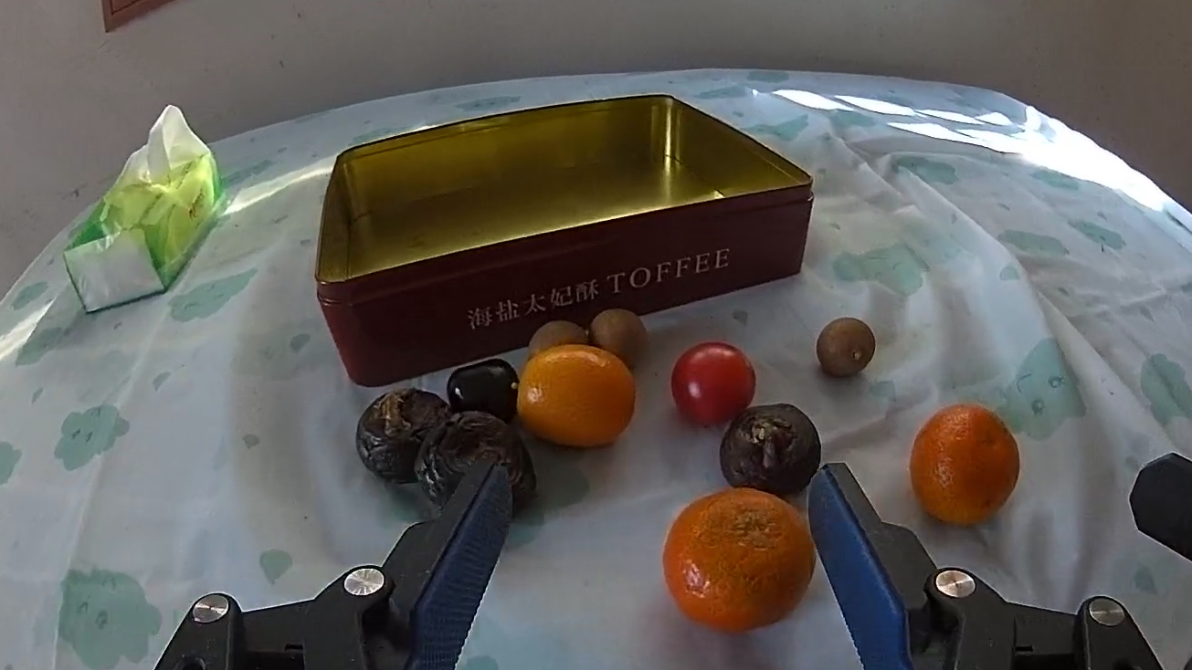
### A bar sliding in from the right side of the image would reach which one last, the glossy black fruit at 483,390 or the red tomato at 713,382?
the glossy black fruit

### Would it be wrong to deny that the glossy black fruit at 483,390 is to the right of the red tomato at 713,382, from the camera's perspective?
no

